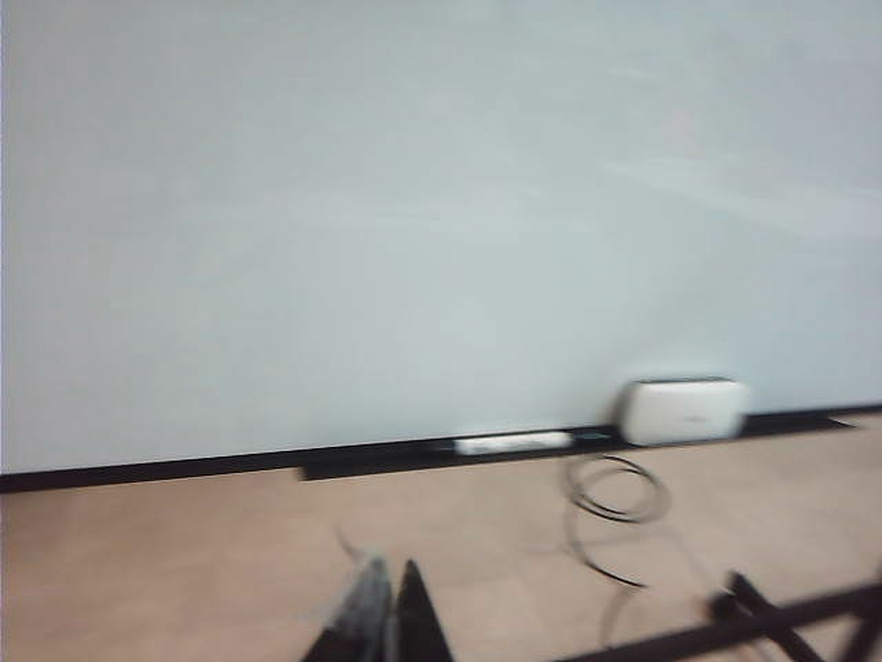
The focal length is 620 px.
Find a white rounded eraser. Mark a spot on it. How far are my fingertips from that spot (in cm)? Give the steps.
Where the fingertips would meet: at (391, 583), depth ≈ 9.5 cm
White rounded eraser: at (682, 411), depth ≈ 59.4 cm
Ahead = object depth − fingertip depth = 59.4 − 9.5 = 49.9 cm
Right of the fingertips ≈ 22.7 cm
Down from the fingertips ≈ 3.7 cm
Total distance = √(ahead² + right² + down²) = √(49.9² + 22.7² + 3.7²) = 54.9 cm
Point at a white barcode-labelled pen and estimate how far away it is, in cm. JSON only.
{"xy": [513, 443], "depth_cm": 56.5}
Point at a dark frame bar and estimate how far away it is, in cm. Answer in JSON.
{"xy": [772, 621], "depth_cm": 86.5}
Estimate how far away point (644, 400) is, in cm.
58.5
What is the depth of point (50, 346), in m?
0.422
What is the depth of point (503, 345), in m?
0.536
